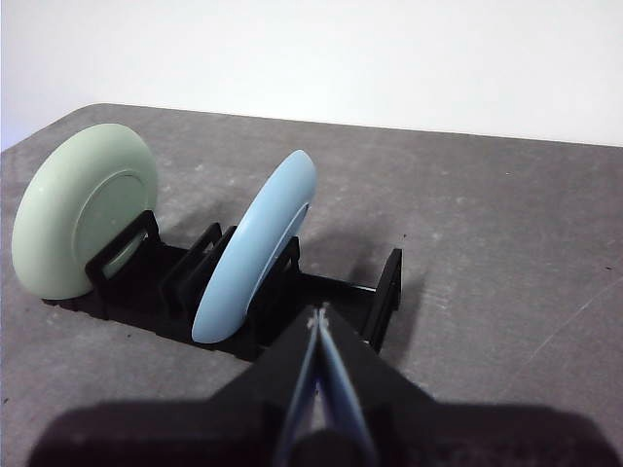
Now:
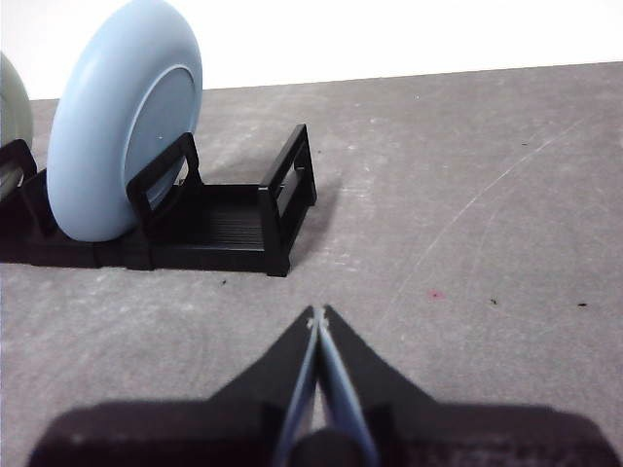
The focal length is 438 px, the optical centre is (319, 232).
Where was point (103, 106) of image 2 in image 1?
[245, 272]
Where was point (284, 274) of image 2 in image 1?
hidden
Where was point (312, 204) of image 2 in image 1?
[396, 309]
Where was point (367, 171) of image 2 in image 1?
[450, 274]
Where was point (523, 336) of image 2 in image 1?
out of view
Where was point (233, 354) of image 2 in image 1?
out of view
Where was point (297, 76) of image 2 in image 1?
[386, 120]
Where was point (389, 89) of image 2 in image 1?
[478, 154]
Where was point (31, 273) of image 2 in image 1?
[157, 344]
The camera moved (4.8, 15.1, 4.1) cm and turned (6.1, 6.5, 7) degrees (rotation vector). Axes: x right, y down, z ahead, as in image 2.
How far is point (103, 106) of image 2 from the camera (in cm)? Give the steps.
Match in image 1: (245, 272)
Lens distortion: small
Corrected for the turn = (245, 272) rotated by (-6.1, -6.5, -7) degrees = (200, 334)
Parallax in y = 334 − 106 = 228 px
Pixels from centre = 334 − 232 = 102 px
Depth = (focal length × move down − pixels from centre × move ahead) / parallax = (438 × 15.1 − 102 × 4.1) / 228 = (6613.8 − 418.2) / 228 = 6195.6 / 228 = 27.2 cm
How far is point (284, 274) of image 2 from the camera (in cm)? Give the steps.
Match in image 1: hidden, so can't triangulate
Depth ≈ 34.0 cm
